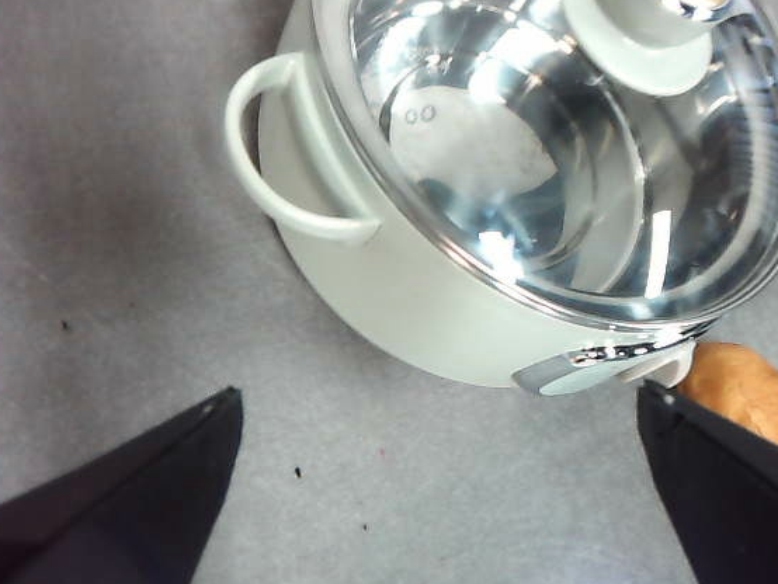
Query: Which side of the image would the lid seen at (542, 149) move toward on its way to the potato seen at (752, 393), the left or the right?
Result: Right
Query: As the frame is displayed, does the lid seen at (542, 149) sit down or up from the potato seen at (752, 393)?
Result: Up
